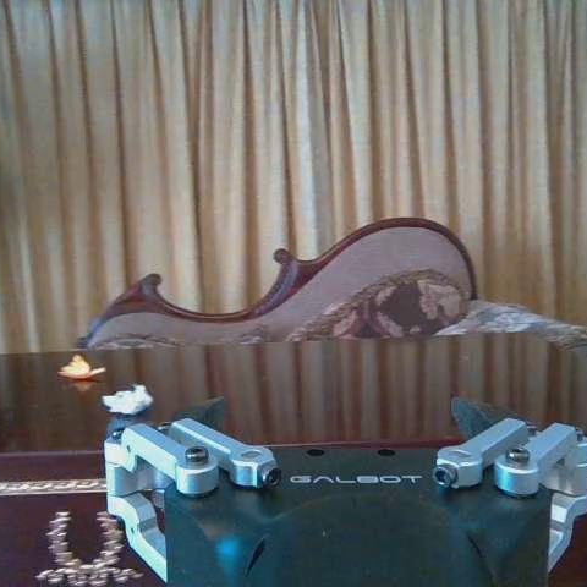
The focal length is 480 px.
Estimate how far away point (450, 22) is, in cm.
246.5
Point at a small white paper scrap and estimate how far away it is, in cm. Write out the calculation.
Pixel: (132, 400)
Edges: (108, 409), (148, 394)
Size in pixels = sqrt((148 - 108)**2 + (409 - 394)**2) = 43 px
Physical size ~ 4.4 cm
Depth = focal length * physical size / size in pixels = 480 * 4.4 / 43 = 49.1 cm
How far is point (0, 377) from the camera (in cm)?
70.0
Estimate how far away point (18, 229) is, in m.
2.530
